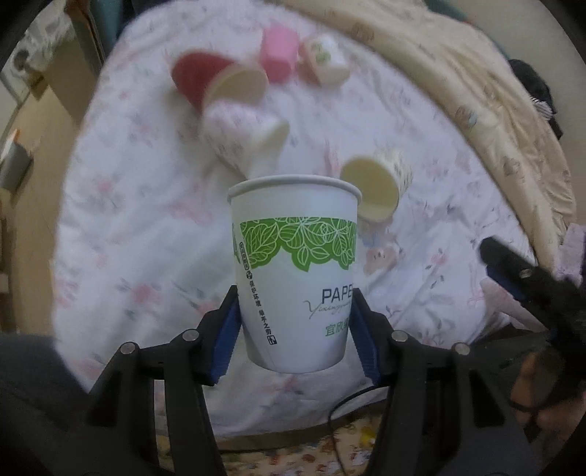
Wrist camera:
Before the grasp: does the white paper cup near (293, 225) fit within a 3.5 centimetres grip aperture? Nope
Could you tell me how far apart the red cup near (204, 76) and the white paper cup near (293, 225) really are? 207 millimetres or so.
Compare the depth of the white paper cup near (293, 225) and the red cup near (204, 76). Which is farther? The red cup sits farther back.
